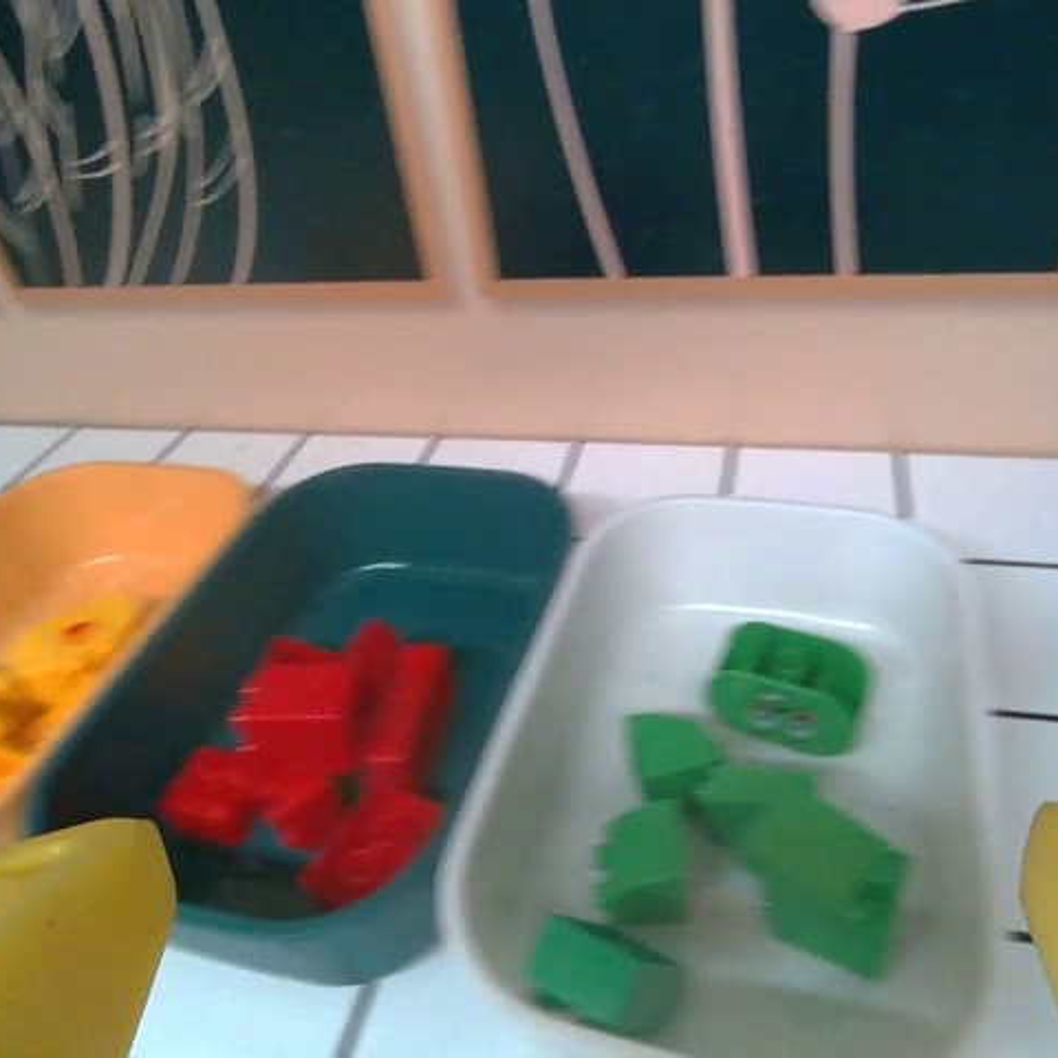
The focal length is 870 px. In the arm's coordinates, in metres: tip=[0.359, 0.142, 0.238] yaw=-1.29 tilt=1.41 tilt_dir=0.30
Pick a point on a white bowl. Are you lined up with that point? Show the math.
White bowl: at (792, 554)
Where the gripper would land if lowered vertically: below the picture
Error right in the picture ≈ 0.080 m
Error up in the picture ≈ 0.266 m
Picture right, in the arm's axes = (cos(yaw), sin(yaw)) = (cos(-1.29), sin(-1.29)) = (0.277, -0.961)
Picture up, in the arm's axes = (-sin(yaw), cos(yaw)) = (0.961, 0.277)
Move = error right × picture right + error up × picture up = 0.080 × (0.277, -0.961) + 0.266 × (0.961, 0.277) = (0.278, -0.003) m
Target = tip + move = (0.359, 0.142) + (0.278, -0.003) = (0.637, 0.139) m
Distance to move = √(0.278² + (-0.003)²) = 0.278 m
Lined up (within 0.02 m)? 0.278 ≥ 0.02, so no
